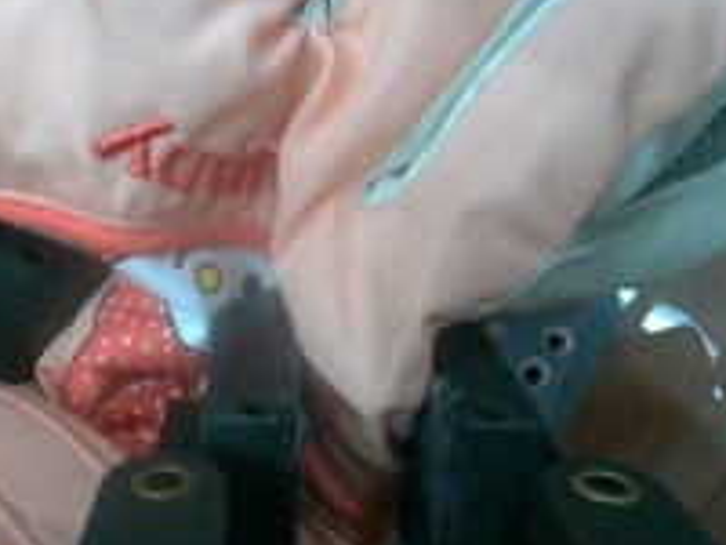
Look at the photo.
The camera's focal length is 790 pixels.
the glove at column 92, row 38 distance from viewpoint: 9 cm
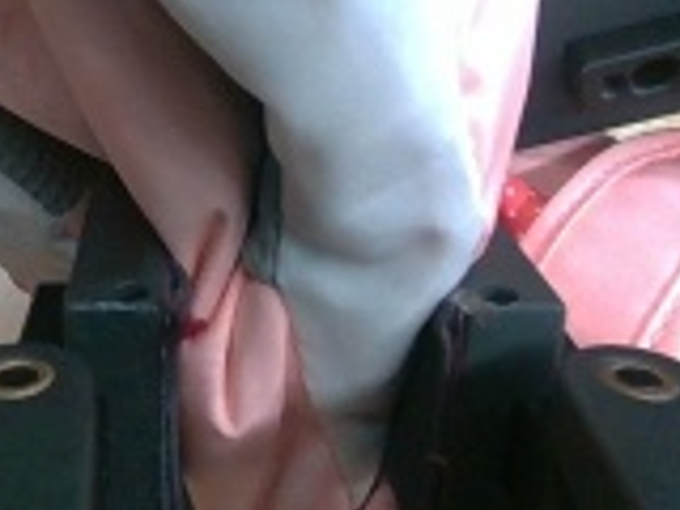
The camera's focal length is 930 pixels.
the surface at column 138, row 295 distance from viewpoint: 8 cm
